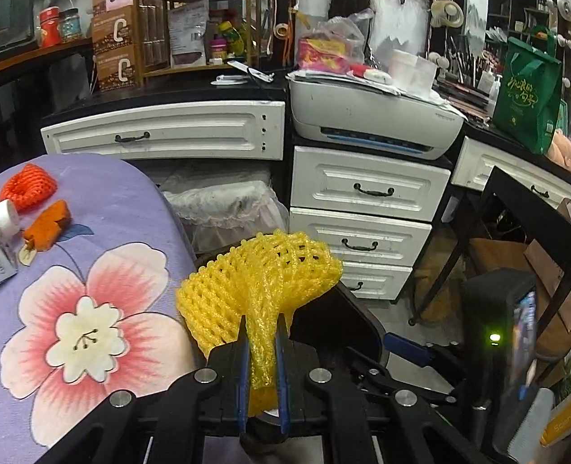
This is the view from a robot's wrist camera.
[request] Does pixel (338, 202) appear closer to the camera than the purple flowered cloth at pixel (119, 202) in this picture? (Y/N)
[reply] N
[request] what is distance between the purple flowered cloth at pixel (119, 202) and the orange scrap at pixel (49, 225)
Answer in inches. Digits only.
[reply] 3.0
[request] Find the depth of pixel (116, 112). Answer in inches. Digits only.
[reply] 22.0
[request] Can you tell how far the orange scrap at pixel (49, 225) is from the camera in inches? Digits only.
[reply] 7.2
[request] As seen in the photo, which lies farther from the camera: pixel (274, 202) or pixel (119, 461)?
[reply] pixel (274, 202)
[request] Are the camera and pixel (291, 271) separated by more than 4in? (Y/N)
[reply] Y
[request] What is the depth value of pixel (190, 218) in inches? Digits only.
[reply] 27.8
